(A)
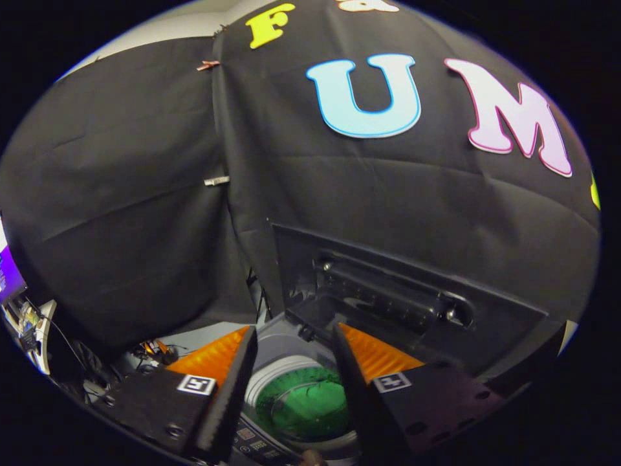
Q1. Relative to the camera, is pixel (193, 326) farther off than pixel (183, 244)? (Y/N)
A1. Y.

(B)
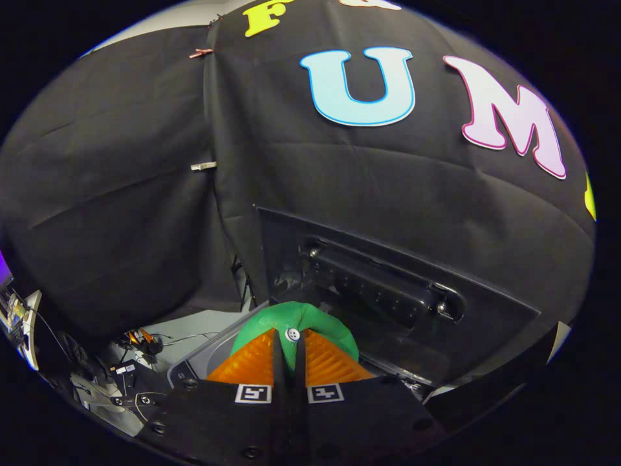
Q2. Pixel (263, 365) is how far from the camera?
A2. 85 mm.

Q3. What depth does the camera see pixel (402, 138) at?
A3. 426 mm.

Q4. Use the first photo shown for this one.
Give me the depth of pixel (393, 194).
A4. 512 mm.

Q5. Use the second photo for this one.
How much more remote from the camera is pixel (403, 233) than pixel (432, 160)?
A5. 126 mm.

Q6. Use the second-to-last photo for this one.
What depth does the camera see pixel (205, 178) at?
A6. 773 mm.

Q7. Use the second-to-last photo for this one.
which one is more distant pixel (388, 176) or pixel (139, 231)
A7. Pixel (139, 231).

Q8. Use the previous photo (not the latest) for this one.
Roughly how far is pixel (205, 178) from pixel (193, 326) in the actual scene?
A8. 896 mm.

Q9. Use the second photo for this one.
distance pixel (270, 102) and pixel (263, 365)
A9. 732 mm.

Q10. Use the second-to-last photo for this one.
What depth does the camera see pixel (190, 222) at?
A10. 780 mm.

